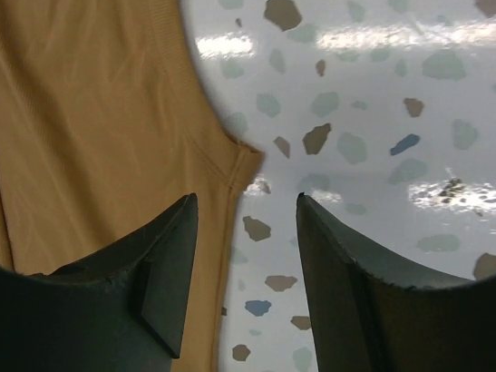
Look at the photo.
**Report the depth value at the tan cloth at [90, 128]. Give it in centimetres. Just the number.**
24.4

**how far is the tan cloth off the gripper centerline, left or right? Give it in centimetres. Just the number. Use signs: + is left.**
10.8

